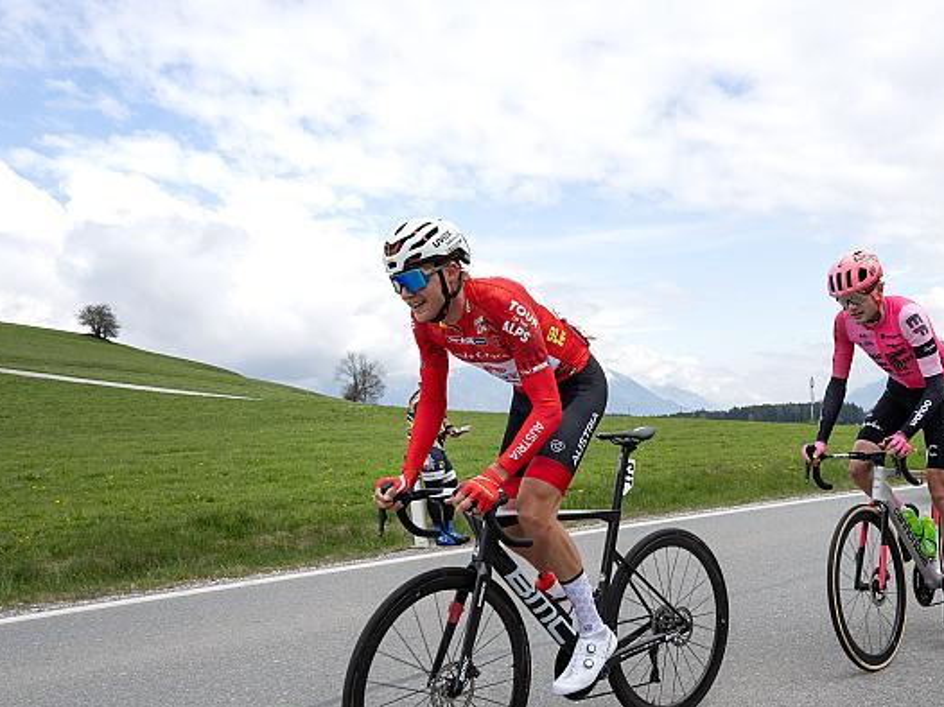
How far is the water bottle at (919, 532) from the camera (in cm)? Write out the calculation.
Edge pixels: (909, 504), (934, 559)
True size ≈ 35.1 cm
Size in the image = √((934 − 909)² + (559 − 504)²) = 60 px
Focal length ≈ 990 px
Distance from the camera = focal length × true size / size in the image = 990 × 35.1 / 60 = 579.1 cm
